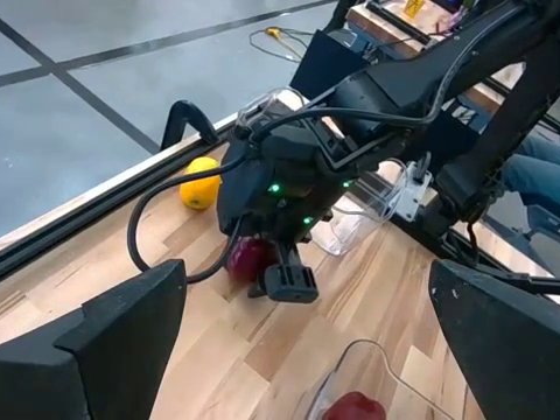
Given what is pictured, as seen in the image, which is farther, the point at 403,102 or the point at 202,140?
the point at 202,140

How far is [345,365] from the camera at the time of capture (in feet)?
1.500

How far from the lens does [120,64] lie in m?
2.079

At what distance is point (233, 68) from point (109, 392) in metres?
2.650

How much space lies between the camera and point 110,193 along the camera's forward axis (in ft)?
1.557

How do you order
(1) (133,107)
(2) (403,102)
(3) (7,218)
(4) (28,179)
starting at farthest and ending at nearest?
(1) (133,107) → (4) (28,179) → (3) (7,218) → (2) (403,102)

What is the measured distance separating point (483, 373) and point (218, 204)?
1.080ft

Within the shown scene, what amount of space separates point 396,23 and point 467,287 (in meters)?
1.704

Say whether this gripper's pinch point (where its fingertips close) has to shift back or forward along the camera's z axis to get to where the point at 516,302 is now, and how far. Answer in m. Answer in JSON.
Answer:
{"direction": "back", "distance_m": 0.033}

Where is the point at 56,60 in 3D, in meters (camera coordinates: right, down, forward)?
(-1.139, -0.764, 1.906)

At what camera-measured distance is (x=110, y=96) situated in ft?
6.162

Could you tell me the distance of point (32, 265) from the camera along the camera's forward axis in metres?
0.391

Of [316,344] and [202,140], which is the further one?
[202,140]

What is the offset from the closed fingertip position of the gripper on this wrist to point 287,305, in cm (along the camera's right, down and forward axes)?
(0.0, 10.1, 37.1)

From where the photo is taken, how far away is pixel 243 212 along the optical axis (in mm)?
358

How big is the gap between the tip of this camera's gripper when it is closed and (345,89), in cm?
26.6

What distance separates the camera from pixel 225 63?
251.0 centimetres

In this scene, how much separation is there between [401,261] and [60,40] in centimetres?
219.9

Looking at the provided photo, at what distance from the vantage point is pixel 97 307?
74mm

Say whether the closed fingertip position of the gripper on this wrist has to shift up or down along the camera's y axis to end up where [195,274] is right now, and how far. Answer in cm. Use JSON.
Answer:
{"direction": "down", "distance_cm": 5.7}

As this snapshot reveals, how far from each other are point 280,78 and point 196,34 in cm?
65.3

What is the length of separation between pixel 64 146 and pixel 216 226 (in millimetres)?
1369

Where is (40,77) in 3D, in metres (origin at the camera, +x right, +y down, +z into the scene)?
(-1.144, -0.632, 1.783)

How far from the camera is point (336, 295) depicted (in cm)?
52.1

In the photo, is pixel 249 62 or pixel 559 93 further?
pixel 249 62

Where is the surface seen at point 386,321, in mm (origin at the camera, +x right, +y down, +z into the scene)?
(149, 155, 526)

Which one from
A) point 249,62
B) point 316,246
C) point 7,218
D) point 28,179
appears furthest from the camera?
point 249,62
